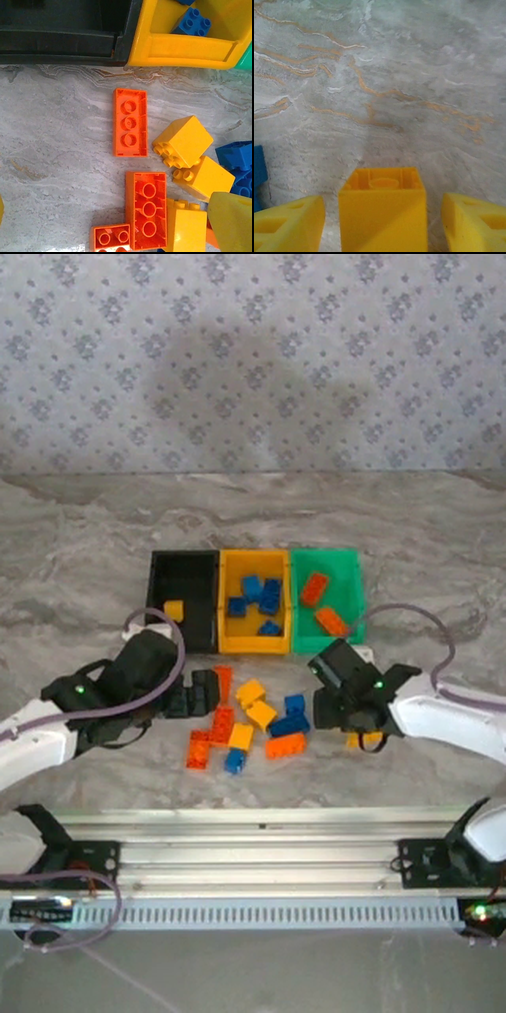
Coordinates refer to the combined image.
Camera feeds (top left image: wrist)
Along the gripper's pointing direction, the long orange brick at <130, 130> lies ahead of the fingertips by 4.2 inches.
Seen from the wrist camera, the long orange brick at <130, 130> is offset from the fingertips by 1.0 inches to the right.
